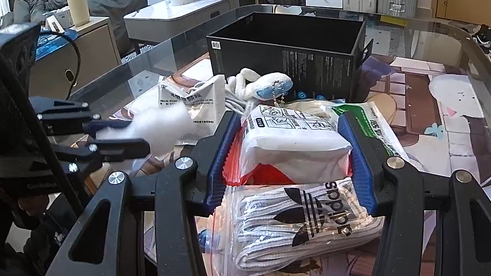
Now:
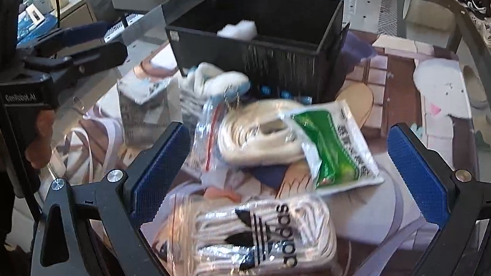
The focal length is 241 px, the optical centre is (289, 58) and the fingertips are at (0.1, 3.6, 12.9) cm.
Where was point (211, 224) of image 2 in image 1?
[259, 205]
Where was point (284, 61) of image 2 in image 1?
[322, 64]
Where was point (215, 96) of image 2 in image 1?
[262, 91]
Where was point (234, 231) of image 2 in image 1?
[284, 209]
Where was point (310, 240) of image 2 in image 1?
[361, 212]
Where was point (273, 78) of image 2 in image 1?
[310, 82]
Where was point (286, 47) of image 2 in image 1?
[325, 51]
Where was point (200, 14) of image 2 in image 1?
[236, 31]
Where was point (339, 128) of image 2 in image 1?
[372, 122]
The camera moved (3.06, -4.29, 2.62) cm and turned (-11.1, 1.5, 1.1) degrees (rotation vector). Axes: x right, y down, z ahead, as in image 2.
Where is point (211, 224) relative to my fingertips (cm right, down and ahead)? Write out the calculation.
Same point in image 1: (259, 205)
Lens distortion: too large to triangulate
Estimated depth: about 12.8 cm
Right of the camera: about -5.3 cm
Down from the camera: about 11.3 cm
Offset = (right, down, depth) - fingertips = (-5.3, 11.3, 12.8) - (0.1, 3.6, 12.9) = (-5.4, 7.7, -0.1) cm
Would closing now pinch that exact spot? no
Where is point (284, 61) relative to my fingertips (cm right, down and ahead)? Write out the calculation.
Same point in image 1: (322, 64)
Lens distortion: small
Without the rotation = (322, 64) rotated by (11.1, -1.5, -1.1) degrees = (316, 16)
Shift in y = 16 - 61 = -45 px
Pixels from centre = 16 - 58 = -42 px
Depth = (focal length * move down - pixels from centre * move ahead) / shift = (241 * (-4.29) - (-42) * 2.62) / (-45) = (-1033.89 - (-110.04)) / (-45) = -923.85 / (-45) = 20.5 cm
Right of the camera = (x - centre x) * depth / focal length = (284 - 289) * 20.5 / 241 = -0.4 cm
Down from the camera = (y - centre y) * depth / focal length = (61 - 58) * 20.5 / 241 = 0.3 cm
Offset = (right, down, depth) - fingertips = (-0.4, 0.3, 20.5) - (0.1, 3.6, 12.9) = (-0.5, -3.3, 7.6) cm
Would closing now pinch that exact spot? no
